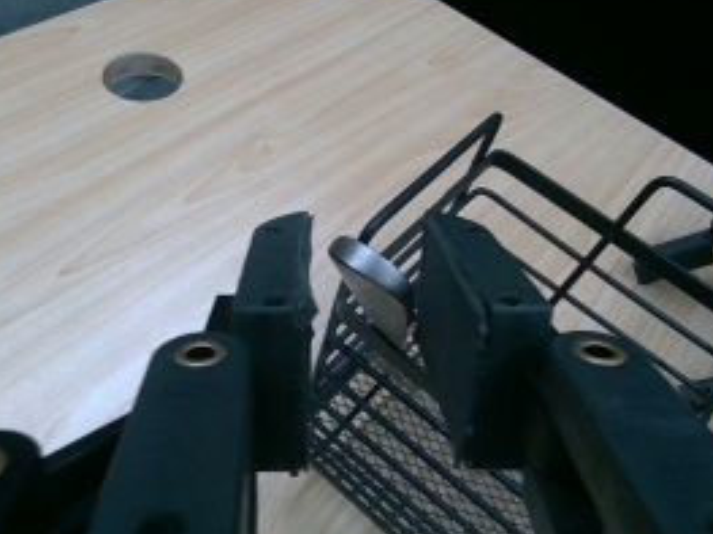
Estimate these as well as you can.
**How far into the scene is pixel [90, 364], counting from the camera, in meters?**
About 0.252 m from the camera.

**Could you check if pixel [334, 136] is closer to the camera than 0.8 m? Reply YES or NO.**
YES

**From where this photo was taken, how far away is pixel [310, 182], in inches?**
13.4 in from the camera.

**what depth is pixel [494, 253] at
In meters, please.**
Approximately 0.098 m.

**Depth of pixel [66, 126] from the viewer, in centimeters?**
Estimated at 33.3 cm.

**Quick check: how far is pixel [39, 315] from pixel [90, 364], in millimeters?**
Just about 36 mm.

